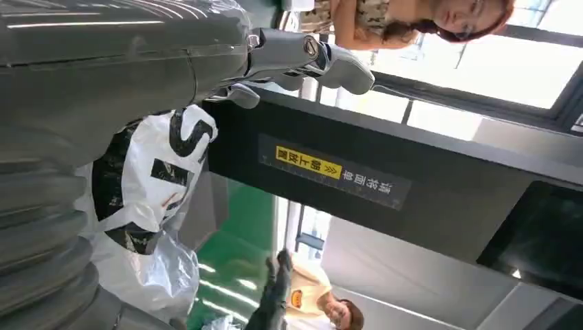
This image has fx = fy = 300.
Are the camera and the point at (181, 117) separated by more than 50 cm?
no
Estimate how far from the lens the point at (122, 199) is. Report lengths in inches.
The point at (122, 199) sits about 9.0 in away.
